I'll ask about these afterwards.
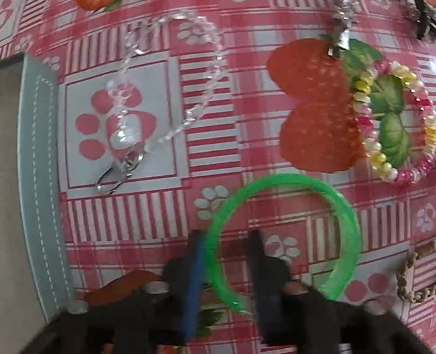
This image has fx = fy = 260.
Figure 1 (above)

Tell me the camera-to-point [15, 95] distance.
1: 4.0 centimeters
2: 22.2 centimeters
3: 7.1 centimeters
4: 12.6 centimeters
4: 12.6 centimeters
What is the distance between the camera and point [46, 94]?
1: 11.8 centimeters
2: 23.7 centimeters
1: 11.8 centimeters
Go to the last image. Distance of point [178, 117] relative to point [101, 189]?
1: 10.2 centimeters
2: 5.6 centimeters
2: 5.6 centimeters
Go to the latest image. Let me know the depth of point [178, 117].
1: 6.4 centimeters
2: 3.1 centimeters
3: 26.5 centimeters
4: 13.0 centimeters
4: 13.0 centimeters
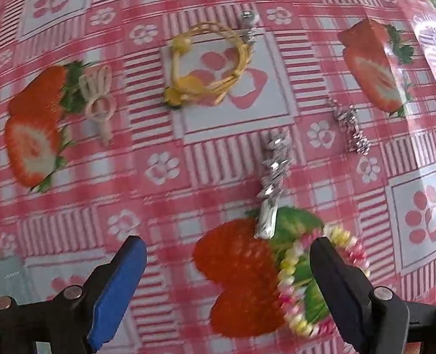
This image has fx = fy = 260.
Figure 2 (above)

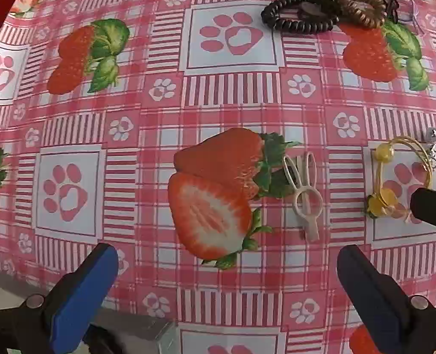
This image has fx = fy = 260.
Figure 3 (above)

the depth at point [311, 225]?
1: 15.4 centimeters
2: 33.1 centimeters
1: 15.4 centimeters
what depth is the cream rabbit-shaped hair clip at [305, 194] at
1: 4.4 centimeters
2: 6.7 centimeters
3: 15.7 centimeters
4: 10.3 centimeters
3: 15.7 centimeters
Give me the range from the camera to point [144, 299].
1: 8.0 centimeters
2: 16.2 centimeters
2: 16.2 centimeters
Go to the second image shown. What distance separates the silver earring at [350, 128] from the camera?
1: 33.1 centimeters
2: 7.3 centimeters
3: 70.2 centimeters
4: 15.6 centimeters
4: 15.6 centimeters
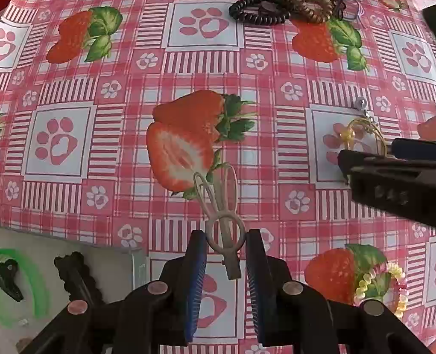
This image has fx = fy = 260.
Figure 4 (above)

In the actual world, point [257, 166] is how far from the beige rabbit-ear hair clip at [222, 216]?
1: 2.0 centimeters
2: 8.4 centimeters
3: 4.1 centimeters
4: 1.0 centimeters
2: 8.4 centimeters
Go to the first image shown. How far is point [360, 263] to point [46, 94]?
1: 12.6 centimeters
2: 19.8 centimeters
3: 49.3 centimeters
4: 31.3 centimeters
2: 19.8 centimeters
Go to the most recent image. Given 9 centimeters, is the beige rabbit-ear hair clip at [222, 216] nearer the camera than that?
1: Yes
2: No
2: No
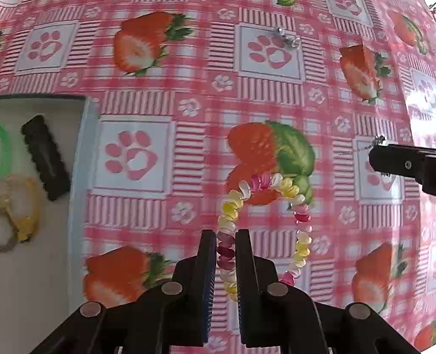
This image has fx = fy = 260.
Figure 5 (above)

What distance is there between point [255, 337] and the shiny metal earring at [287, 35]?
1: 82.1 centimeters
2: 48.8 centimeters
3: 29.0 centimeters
3: 29.0 centimeters
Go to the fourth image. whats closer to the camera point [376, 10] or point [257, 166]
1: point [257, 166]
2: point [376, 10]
1: point [257, 166]
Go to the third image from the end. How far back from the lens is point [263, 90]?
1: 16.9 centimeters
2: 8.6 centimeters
1: 16.9 centimeters
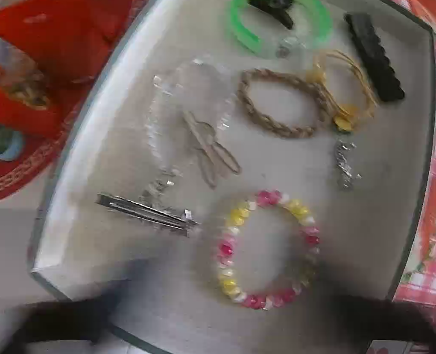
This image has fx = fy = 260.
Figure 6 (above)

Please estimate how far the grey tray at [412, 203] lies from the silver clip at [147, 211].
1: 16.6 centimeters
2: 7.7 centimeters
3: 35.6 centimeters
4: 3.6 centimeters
1: 16.6 centimeters
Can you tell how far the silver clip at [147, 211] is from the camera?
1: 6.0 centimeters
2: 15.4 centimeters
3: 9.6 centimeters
2: 15.4 centimeters
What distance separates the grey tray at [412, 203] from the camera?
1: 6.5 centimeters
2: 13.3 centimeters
2: 13.3 centimeters
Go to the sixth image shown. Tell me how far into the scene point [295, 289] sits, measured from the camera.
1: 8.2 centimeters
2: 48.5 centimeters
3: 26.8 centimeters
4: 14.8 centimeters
4: 14.8 centimeters
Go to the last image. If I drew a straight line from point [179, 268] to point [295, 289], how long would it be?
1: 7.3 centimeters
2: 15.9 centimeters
1: 7.3 centimeters
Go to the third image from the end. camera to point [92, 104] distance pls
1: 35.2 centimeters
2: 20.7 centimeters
2: 20.7 centimeters
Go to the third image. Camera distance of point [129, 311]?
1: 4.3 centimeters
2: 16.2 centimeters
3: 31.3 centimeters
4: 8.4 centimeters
2: 16.2 centimeters
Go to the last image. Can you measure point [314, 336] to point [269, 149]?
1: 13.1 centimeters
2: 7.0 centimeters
1: 13.1 centimeters
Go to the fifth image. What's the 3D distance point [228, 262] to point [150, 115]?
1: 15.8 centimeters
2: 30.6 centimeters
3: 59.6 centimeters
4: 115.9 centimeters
1: 15.8 centimeters
